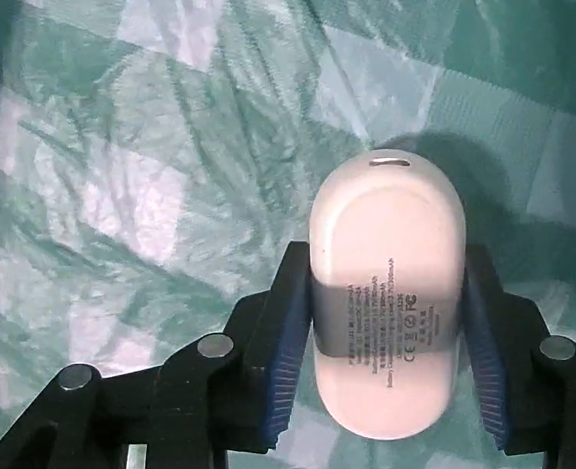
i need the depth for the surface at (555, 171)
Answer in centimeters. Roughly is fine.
about 11 cm
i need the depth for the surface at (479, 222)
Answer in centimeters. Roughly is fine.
about 12 cm
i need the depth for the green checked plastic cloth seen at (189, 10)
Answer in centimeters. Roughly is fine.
about 12 cm
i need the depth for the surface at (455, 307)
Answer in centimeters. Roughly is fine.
about 10 cm
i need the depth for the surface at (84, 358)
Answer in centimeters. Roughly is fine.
about 16 cm
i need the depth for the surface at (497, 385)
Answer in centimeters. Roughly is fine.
about 7 cm
